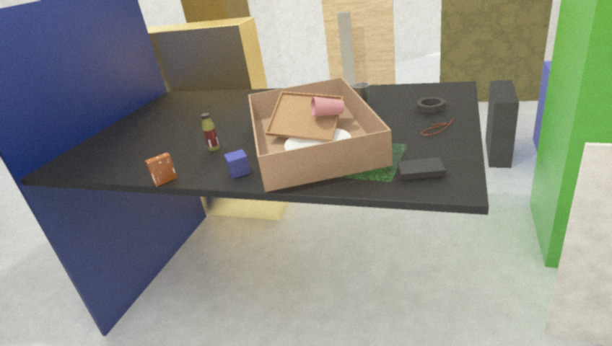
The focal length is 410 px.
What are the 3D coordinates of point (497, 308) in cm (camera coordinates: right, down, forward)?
(85.6, 60.4, 182.7)

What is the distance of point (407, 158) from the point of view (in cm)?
129.5

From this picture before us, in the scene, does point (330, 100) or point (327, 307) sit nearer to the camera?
point (330, 100)

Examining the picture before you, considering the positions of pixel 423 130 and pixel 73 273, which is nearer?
pixel 423 130

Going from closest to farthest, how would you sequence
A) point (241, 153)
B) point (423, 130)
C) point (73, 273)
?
point (241, 153) → point (423, 130) → point (73, 273)

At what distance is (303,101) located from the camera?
1.591 meters

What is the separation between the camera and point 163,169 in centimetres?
135.7

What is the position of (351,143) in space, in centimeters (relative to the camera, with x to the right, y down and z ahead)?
(13.5, -8.8, 120.6)

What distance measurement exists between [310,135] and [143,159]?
0.650 metres

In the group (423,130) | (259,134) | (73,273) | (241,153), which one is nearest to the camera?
(241,153)

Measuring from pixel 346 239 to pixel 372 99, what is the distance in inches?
36.50

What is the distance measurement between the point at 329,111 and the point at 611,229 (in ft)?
3.365

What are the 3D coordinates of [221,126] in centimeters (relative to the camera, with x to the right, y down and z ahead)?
(-36.5, -20.0, 176.0)

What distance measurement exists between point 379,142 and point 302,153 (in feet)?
0.776

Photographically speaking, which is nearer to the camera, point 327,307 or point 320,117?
point 320,117

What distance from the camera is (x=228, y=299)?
210.1cm

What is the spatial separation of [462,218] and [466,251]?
29.9cm

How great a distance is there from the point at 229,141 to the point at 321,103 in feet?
1.339

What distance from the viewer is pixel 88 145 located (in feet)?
5.859

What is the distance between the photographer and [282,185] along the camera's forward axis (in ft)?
4.050

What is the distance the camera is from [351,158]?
123.1cm

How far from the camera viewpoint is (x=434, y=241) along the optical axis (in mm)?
2269

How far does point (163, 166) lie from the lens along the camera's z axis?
4.440 ft
